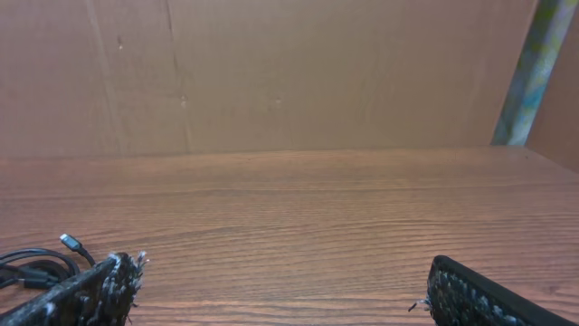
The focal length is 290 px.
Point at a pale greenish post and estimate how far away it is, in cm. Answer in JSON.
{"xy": [538, 63], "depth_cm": 58.2}
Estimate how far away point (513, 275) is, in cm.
32.2
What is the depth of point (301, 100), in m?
0.597
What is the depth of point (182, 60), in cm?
55.9
